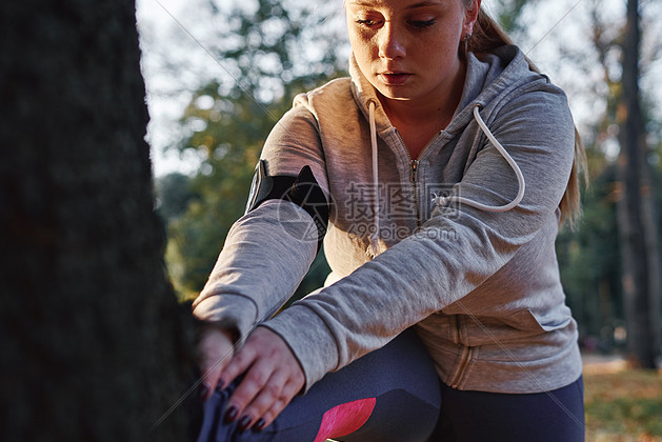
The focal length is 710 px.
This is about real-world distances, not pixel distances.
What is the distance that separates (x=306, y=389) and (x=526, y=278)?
79 cm

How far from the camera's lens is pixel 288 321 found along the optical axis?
1.27 m

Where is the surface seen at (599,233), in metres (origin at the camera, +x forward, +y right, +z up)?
(28.83, 11.14, -0.50)

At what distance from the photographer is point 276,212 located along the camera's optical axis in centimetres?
168

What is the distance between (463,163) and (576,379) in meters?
0.76

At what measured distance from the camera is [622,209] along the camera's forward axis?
40.6 ft

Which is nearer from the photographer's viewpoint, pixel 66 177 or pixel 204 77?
pixel 66 177

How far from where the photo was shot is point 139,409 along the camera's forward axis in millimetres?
941

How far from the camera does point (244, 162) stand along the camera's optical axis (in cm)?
949

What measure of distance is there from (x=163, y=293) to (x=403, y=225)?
97 cm

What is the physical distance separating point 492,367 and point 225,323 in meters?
0.94

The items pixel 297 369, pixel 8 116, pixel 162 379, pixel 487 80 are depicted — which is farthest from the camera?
pixel 487 80

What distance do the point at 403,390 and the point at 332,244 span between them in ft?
1.69

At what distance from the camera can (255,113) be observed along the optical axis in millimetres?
9566

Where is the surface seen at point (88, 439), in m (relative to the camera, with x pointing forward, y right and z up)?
(0.85, -0.28, -0.26)

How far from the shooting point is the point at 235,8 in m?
9.70

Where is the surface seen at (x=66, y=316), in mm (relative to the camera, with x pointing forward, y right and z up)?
(844, -307, -111)

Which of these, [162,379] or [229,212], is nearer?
[162,379]

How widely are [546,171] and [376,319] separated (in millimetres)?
619

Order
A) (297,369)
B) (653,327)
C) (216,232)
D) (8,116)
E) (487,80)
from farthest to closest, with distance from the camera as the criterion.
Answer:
(653,327)
(216,232)
(487,80)
(297,369)
(8,116)

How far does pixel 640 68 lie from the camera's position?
1284cm

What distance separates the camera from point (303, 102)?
2011 millimetres

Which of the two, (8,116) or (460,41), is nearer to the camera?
(8,116)
